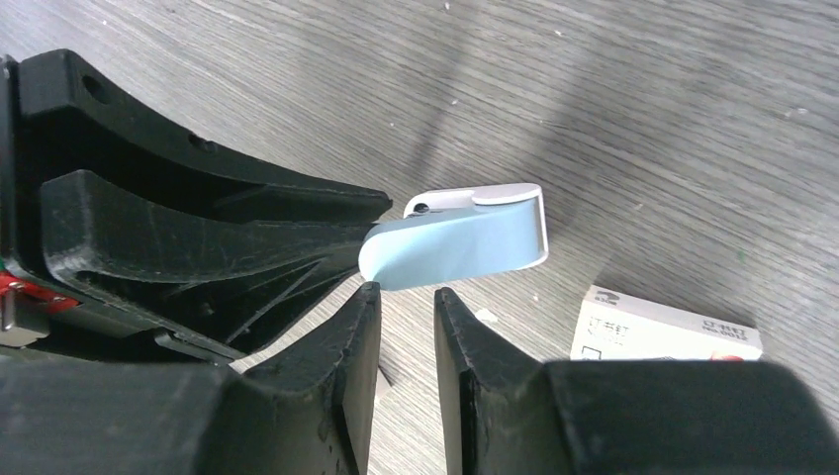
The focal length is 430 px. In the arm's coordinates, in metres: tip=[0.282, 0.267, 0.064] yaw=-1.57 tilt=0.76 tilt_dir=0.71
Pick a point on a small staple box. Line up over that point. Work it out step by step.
Small staple box: at (630, 329)
Going straight down, the gripper lands at: (405, 294)
Offset right in the picture ≈ 0.069 m
Offset up in the picture ≈ -0.010 m
Picture right, in the arm's axes = (cos(yaw), sin(yaw)) = (cos(-1.57), sin(-1.57)) = (0.001, -1.000)
Picture up, in the arm's axes = (-sin(yaw), cos(yaw)) = (1.000, 0.001)
Move = offset right · picture right + offset up · picture up = 0.069 · (0.001, -1.000) + (-0.010) · (1.000, 0.001) = (-0.010, -0.069) m
Goal = tip + move = (0.282, 0.267) + (-0.010, -0.069) = (0.272, 0.198) m
Length of the move = √((-0.010)² + (-0.069)²) = 0.070 m
Lined up before the move (within 0.02 m)? 0.070 ≥ 0.02, so no
